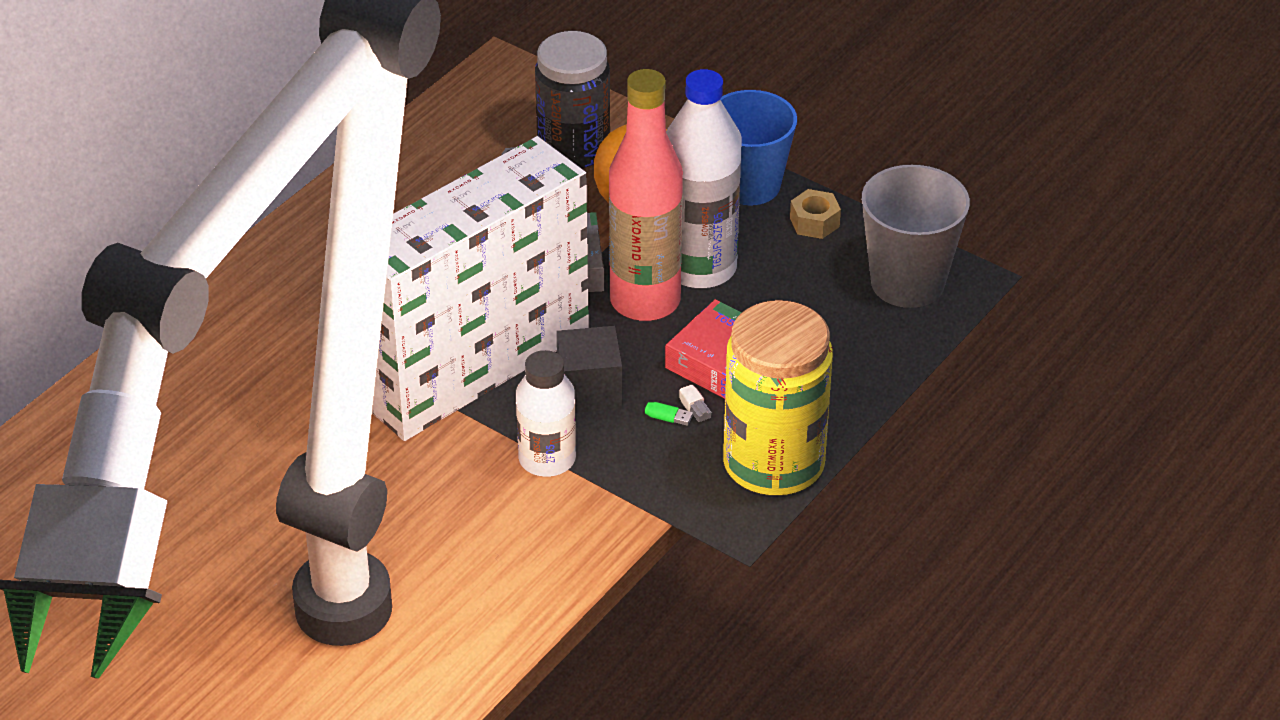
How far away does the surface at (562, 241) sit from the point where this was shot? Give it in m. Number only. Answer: 2.18
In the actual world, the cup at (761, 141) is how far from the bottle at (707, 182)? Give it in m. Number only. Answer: 0.19
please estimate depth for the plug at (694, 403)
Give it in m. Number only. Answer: 2.20
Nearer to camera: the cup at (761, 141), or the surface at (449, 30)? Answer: cup at (761, 141)
